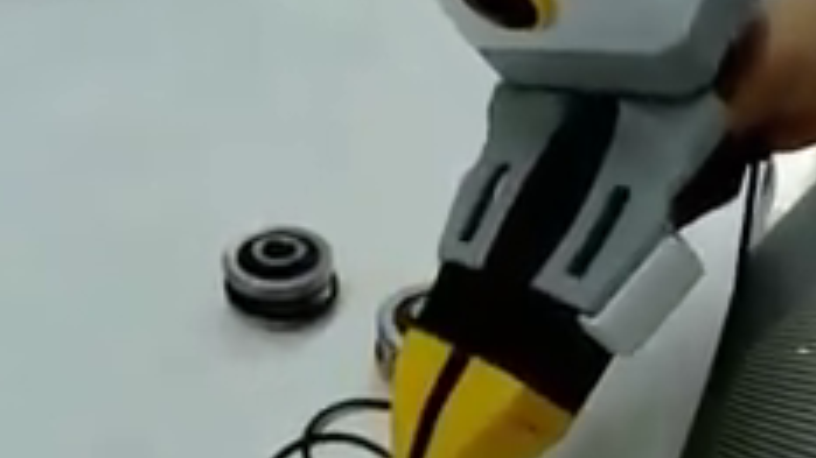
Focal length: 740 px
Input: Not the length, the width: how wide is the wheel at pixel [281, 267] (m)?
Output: about 0.041 m
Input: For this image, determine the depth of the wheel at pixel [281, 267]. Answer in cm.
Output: about 26.4 cm
